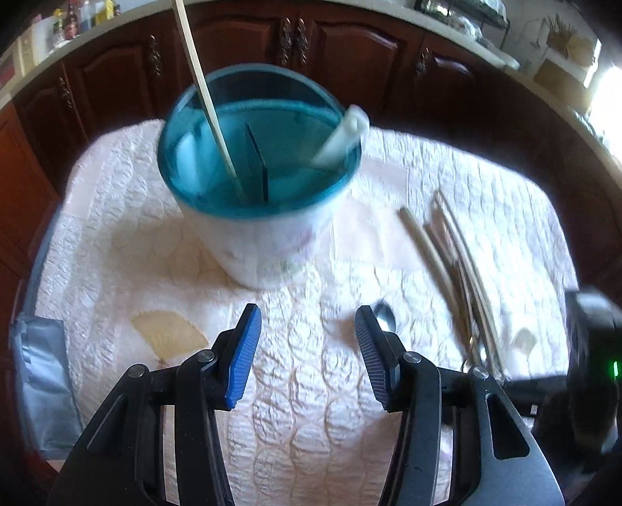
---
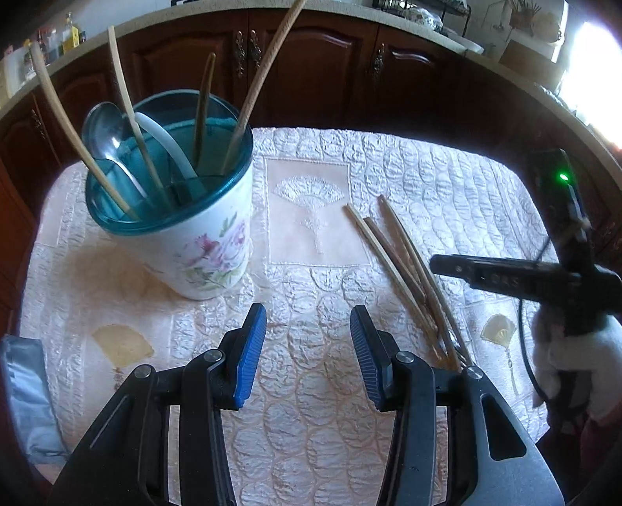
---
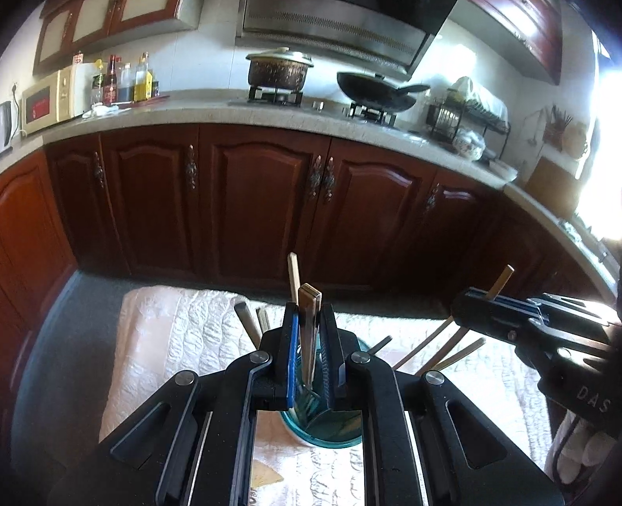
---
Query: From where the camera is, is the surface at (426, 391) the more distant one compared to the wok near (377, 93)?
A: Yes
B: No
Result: B
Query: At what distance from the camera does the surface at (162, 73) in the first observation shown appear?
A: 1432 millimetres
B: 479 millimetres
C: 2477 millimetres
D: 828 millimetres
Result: B
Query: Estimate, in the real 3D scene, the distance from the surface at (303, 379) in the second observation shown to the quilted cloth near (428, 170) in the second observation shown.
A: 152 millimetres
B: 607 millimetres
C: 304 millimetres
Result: C
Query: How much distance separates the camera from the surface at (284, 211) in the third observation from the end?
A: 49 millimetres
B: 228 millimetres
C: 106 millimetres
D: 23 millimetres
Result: C
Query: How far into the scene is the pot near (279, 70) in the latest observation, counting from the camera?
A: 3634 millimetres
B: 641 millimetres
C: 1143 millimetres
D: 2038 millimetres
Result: B
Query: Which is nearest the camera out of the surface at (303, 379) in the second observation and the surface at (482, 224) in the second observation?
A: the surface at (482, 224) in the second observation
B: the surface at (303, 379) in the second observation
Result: B
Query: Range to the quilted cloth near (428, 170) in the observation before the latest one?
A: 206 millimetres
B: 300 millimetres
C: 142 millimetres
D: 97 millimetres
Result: B
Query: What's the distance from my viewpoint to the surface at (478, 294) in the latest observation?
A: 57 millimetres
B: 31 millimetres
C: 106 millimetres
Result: C
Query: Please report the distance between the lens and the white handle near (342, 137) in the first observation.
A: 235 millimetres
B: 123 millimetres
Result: B
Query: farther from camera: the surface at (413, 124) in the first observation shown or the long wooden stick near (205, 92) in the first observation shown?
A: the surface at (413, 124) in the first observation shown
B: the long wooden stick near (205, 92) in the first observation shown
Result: A
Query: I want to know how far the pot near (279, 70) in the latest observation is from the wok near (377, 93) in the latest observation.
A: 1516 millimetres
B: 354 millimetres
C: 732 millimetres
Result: B
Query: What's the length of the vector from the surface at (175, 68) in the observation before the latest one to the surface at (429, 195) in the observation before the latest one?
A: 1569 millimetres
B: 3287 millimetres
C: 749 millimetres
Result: C
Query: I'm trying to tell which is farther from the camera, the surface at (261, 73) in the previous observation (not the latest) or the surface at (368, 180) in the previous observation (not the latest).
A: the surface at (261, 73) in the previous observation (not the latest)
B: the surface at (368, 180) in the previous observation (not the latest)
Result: B
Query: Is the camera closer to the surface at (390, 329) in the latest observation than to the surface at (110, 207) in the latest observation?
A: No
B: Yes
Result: B
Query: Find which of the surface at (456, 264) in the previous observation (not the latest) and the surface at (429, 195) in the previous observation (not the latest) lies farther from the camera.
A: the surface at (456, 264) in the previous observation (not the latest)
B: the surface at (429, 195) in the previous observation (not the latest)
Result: B
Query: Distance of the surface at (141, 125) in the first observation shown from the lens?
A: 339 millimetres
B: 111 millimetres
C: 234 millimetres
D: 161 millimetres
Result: C
